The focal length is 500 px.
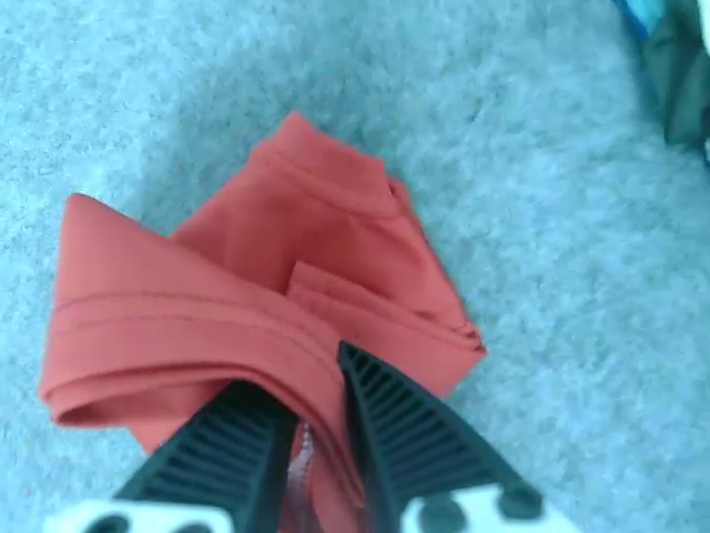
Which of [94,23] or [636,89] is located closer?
[636,89]

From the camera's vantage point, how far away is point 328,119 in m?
0.231

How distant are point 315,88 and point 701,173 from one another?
17.3 cm

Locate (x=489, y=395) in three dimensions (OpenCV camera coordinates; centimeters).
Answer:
(6.2, 5.8, 22.7)

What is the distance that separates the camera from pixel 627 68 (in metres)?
0.218

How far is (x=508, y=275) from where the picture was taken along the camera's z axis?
225 millimetres

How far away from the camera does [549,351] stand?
0.735ft

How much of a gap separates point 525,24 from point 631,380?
0.163 metres

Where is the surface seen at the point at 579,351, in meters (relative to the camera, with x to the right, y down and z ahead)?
(0.100, 0.037, 0.223)

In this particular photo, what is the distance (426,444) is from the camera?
9.2 centimetres

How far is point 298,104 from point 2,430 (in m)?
0.217

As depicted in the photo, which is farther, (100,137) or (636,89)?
(100,137)

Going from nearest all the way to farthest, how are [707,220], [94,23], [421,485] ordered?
[421,485] → [707,220] → [94,23]

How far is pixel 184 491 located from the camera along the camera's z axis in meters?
0.081

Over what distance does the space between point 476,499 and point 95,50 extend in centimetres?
25.8

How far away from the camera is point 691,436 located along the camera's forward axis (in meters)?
0.219

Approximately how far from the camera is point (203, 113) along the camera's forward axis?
236 mm
